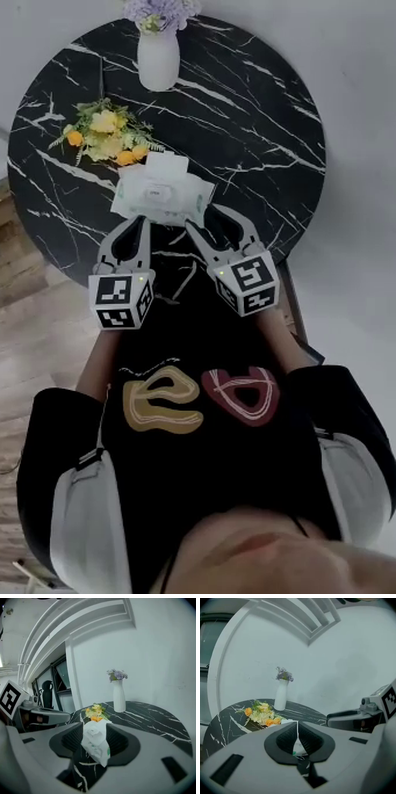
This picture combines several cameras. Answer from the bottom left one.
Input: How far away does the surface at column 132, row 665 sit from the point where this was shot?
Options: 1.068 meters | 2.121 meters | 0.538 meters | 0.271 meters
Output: 0.538 meters
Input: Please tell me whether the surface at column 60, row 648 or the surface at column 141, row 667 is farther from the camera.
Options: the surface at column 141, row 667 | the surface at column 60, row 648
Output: the surface at column 60, row 648
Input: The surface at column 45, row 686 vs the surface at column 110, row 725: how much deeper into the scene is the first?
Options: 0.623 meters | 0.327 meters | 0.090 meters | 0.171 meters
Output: 0.623 meters
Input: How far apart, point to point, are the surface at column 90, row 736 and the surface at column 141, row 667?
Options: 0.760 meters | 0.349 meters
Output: 0.760 meters
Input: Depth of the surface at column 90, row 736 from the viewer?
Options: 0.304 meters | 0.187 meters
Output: 0.187 meters
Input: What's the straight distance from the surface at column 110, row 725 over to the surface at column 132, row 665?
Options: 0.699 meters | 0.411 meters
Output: 0.699 meters
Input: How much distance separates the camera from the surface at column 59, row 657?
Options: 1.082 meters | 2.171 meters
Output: 1.082 meters
